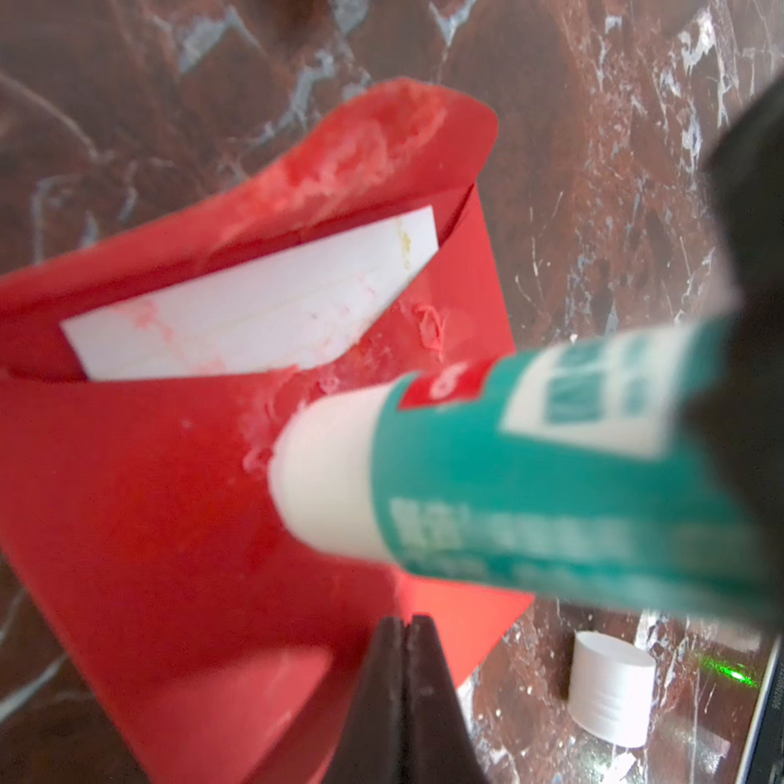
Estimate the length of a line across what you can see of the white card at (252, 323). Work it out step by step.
Physical span ≈ 6.6 cm
Endpoints: (88, 375), (421, 270)
Span in the image = √((421 − 88)² + (375 − 270)²) = 349 px
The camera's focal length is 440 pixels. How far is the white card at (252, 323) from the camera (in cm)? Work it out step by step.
Distance = focal length × physical span ÷ span in the image = 440 × 6.6 ÷ 349 = 8.3 cm
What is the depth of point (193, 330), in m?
0.07
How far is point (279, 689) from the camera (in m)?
0.08
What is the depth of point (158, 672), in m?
0.07
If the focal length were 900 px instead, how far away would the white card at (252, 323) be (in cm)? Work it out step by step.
Distance = focal length × physical span ÷ span in the image = 900 × 6.6 ÷ 349 = 17.0 cm
